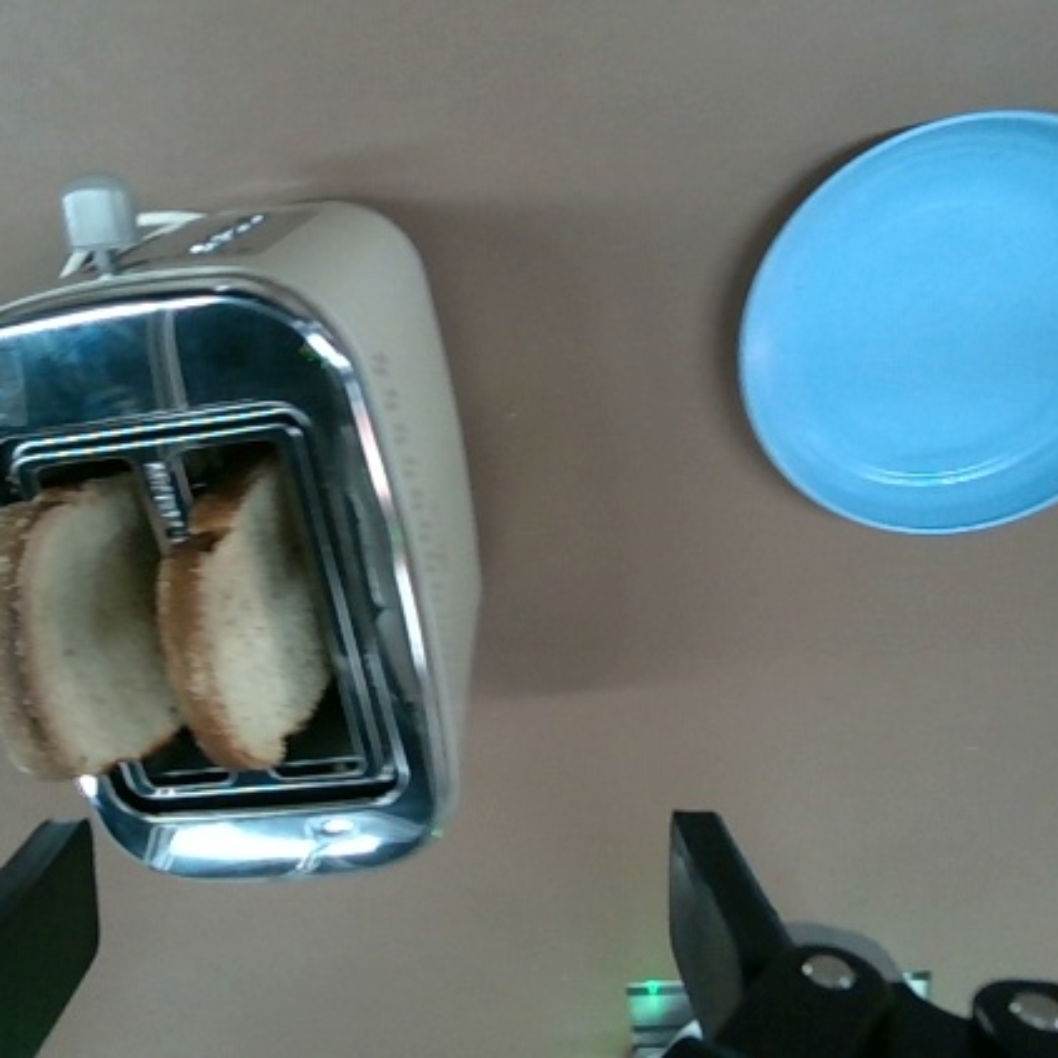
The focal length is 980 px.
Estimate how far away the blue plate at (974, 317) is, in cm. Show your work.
Physical size ≈ 19.7 cm
Edge pixels: (971, 116), (971, 527)
Size in pixels = 527 - 116 = 411 px
Depth = focal length * physical size / size in pixels = 980 * 19.7 / 411 = 47.0 cm
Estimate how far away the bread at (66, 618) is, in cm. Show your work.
Physical size ≈ 9.6 cm
Edge pixels: (50, 489), (87, 773)
Size in pixels = sqrt((87 - 50)^2 + (773 - 489)^2) = 286 px
Depth = focal length * physical size / size in pixels = 980 * 9.6 / 286 = 32.9 cm
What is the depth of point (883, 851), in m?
0.592
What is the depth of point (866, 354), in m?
0.463
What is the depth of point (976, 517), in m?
0.482
